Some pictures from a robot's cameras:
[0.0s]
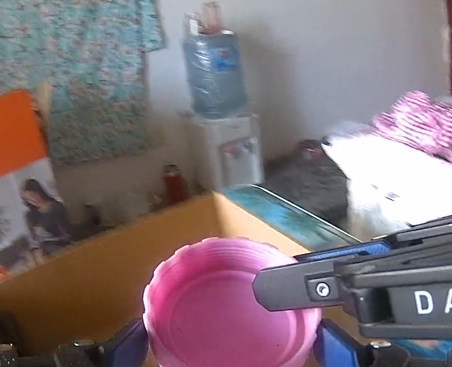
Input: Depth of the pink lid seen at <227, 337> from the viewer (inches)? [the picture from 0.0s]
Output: ~5.6 inches
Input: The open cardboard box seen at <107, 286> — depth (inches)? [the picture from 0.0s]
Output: ~16.2 inches
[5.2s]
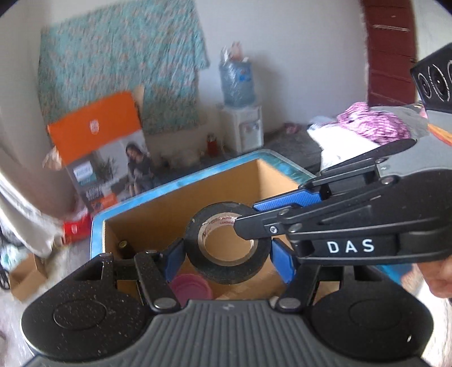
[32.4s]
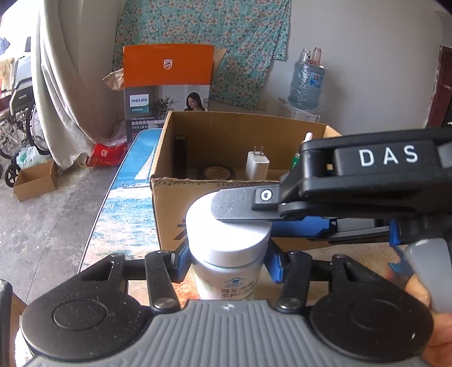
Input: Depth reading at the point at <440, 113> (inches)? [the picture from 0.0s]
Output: ~22.9 inches
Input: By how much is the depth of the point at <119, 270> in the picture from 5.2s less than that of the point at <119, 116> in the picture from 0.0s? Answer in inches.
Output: 64.2 inches
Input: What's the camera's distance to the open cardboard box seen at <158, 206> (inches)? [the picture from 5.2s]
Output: ~14.1 inches
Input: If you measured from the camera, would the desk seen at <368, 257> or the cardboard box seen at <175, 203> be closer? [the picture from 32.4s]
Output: the cardboard box
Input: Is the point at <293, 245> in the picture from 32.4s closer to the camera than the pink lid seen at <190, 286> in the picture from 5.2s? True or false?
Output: true
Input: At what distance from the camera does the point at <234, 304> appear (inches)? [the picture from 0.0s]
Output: ~6.0 inches
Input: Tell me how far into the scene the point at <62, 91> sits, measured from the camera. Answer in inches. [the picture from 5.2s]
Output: ~42.8 inches
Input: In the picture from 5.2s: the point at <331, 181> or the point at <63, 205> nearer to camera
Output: the point at <331, 181>
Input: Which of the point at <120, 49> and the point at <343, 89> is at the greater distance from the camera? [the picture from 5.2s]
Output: the point at <343, 89>
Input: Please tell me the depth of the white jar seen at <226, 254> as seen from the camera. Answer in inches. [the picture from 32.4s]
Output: ~4.0 inches
